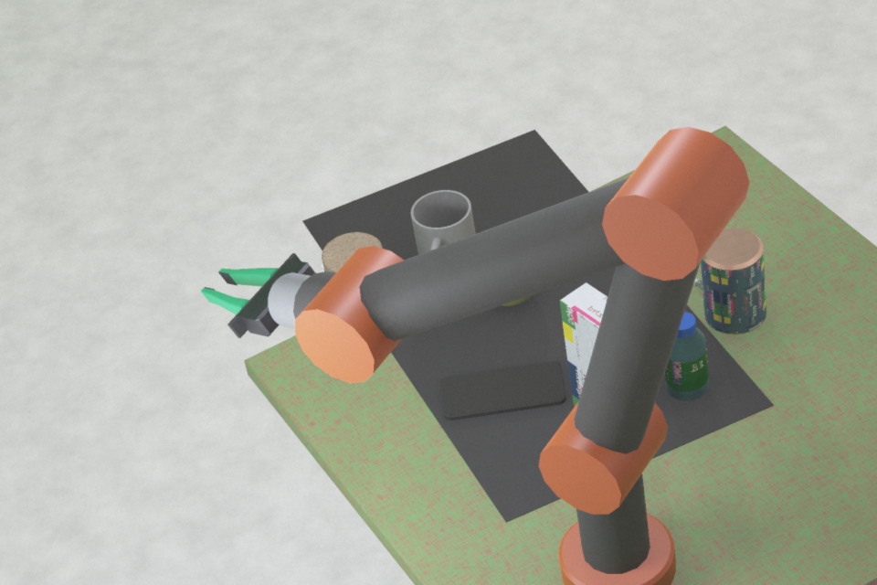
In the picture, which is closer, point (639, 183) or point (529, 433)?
point (639, 183)

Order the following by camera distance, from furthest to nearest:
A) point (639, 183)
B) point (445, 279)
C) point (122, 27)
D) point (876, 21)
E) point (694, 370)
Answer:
1. point (122, 27)
2. point (876, 21)
3. point (694, 370)
4. point (445, 279)
5. point (639, 183)

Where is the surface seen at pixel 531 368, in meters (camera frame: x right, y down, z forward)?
(0.110, 0.090, 2.585)

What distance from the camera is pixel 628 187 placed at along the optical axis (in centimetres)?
190.1

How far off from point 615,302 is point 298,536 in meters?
1.53

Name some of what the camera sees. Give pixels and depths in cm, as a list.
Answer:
- can (734, 282): 253.5 cm

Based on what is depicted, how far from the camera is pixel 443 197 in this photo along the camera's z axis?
107.10 inches

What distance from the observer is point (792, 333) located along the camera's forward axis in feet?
8.47

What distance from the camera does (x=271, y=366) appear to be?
2663 mm

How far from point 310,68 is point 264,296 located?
215.5 cm

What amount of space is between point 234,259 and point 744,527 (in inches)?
70.61

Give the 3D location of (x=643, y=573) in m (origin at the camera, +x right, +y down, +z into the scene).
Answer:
(0.215, 0.295, 2.294)

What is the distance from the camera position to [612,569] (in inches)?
90.32

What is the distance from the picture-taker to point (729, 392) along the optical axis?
252.3cm

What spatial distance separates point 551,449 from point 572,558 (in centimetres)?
19.0

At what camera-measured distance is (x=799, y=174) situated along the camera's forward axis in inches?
155.42

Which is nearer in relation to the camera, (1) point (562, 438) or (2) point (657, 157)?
(2) point (657, 157)

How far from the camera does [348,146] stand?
4.19m
